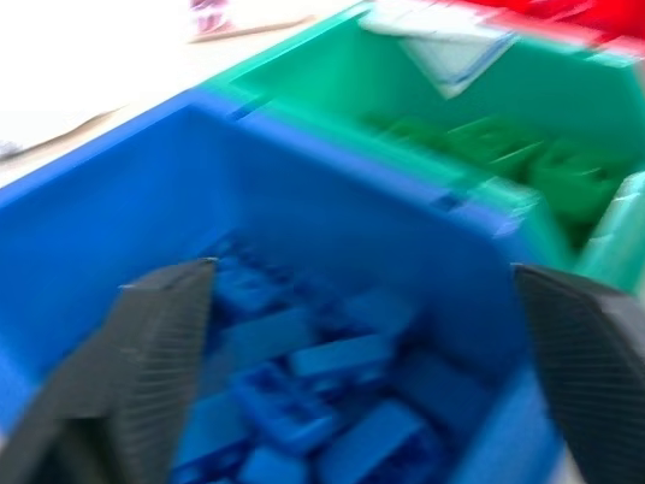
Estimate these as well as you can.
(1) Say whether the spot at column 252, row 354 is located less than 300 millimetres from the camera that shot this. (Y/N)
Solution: Y
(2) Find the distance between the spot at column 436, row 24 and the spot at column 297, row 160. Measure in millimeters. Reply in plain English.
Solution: The vector from the spot at column 436, row 24 to the spot at column 297, row 160 has a length of 126 millimetres.
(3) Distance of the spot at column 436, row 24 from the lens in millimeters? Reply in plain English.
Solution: From where the picture was taken, the spot at column 436, row 24 is about 243 millimetres away.
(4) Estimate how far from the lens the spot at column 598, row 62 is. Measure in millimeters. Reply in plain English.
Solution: In this image, the depth of the spot at column 598, row 62 is roughly 204 millimetres.
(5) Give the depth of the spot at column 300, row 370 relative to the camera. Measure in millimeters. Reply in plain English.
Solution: The spot at column 300, row 370 has a depth from the camera of 162 millimetres.
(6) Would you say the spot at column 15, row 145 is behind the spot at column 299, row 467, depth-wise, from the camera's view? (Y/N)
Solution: Y
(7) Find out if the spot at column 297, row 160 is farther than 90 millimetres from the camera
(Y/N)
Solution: Y
